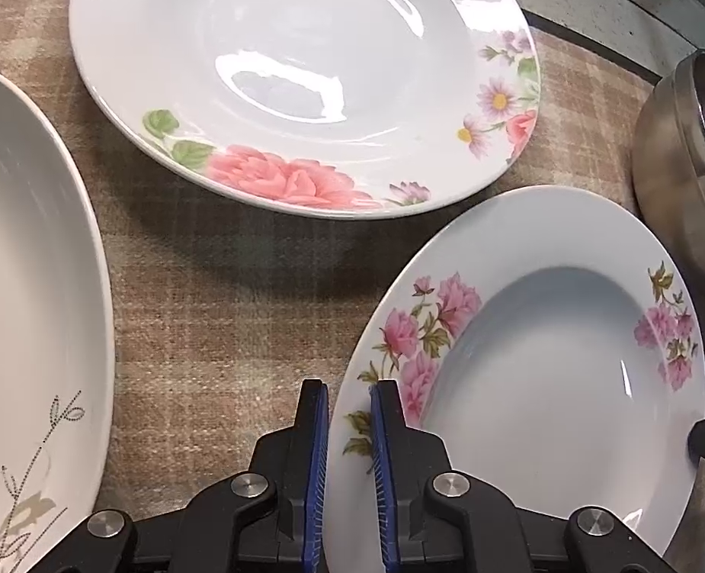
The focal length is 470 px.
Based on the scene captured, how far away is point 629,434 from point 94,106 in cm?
26.6

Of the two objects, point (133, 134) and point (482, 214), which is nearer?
point (133, 134)

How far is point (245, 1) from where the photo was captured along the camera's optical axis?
0.534 ft

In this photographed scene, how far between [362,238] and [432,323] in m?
0.040

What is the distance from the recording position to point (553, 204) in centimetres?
16.3

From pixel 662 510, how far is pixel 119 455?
0.802 ft

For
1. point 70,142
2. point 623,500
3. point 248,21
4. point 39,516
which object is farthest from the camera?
point 623,500

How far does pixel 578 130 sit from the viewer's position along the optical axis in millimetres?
216

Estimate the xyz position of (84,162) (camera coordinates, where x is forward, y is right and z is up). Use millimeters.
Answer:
(133, -88, 40)

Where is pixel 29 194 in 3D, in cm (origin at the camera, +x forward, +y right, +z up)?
(11.3, -9.6, 2.6)

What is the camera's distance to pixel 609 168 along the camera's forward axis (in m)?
0.219

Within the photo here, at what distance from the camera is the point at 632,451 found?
0.190 m

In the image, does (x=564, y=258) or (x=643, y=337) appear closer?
(x=564, y=258)

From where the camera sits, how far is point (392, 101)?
171mm

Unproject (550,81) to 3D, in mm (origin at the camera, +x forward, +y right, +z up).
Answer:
(216, 106, 108)

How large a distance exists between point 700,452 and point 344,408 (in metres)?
0.193

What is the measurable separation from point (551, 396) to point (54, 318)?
0.611 feet

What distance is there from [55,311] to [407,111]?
141 millimetres

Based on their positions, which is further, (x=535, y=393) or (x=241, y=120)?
(x=535, y=393)

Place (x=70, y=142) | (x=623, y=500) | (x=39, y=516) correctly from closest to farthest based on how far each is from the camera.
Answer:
1. (x=39, y=516)
2. (x=70, y=142)
3. (x=623, y=500)

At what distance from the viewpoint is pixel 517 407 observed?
0.567 ft

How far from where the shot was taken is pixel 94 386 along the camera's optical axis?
4.17 inches

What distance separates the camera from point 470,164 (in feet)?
0.484
